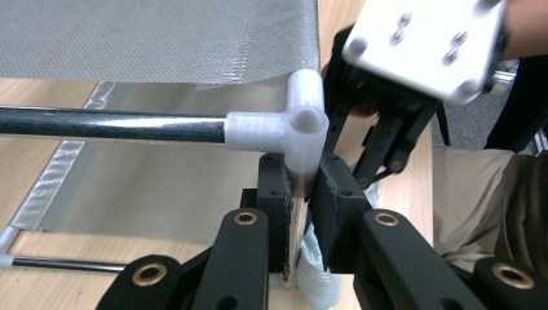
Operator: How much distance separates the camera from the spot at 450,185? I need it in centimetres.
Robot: Close to 36.7cm.
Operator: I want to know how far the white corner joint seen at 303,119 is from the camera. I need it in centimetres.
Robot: Close to 8.1cm.
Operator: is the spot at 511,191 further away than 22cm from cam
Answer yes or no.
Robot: Yes.
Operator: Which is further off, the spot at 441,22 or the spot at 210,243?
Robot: That would be the spot at 210,243.
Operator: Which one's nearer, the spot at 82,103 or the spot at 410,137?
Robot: The spot at 410,137 is closest.
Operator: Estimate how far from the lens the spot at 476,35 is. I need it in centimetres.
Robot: Maybe 10.3cm.
